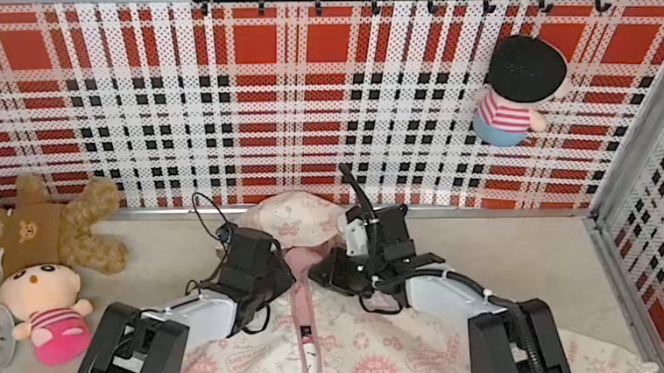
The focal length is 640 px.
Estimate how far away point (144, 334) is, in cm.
69.9
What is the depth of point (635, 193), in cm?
118.4
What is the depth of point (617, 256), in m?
1.23
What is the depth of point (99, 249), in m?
1.07
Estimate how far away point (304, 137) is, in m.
1.17
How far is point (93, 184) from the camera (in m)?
1.07
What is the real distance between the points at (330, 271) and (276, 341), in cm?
14.4
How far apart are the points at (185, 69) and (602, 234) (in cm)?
84.7
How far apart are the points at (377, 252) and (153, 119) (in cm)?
47.2
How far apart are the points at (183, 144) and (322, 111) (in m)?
0.26
